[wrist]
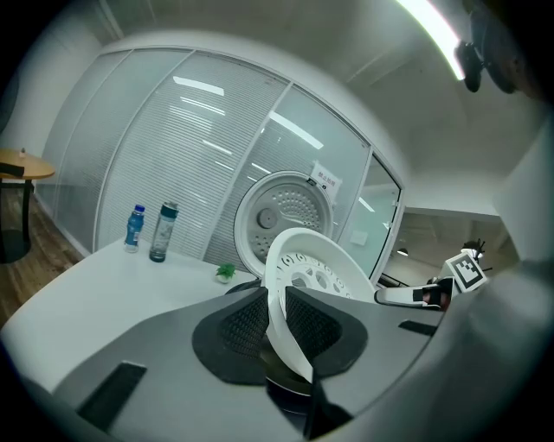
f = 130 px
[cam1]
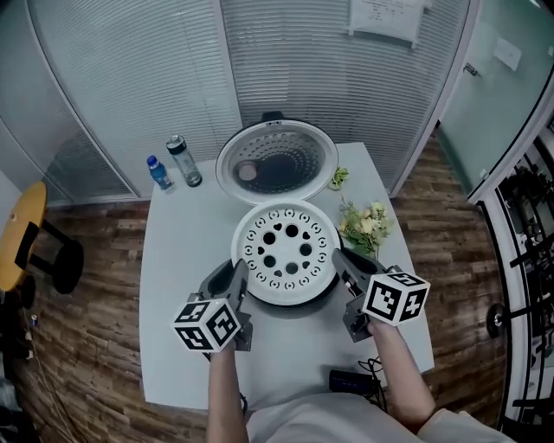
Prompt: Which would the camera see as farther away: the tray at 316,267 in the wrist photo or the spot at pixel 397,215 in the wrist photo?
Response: the spot at pixel 397,215 in the wrist photo

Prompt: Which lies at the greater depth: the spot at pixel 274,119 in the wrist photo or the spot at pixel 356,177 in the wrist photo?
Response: The spot at pixel 356,177 in the wrist photo, it's more distant.

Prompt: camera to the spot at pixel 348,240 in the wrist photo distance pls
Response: 53.9 in or so.

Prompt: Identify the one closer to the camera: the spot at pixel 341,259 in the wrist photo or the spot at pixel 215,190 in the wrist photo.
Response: Pretty sure it's the spot at pixel 341,259 in the wrist photo.

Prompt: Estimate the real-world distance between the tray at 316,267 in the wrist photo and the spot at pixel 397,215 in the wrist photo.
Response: Estimated: 83.9 in.

